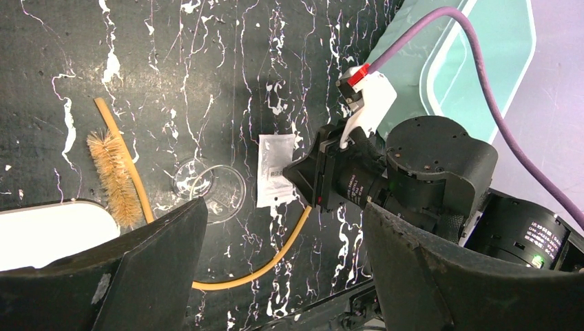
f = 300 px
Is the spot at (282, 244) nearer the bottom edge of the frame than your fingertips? Yes
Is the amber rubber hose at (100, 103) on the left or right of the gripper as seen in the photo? Left
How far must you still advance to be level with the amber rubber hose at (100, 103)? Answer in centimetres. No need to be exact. 14 cm
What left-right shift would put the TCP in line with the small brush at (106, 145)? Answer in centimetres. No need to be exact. 16 cm left
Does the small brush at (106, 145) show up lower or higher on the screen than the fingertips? Higher
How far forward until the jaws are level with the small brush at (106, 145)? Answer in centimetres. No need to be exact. 11 cm
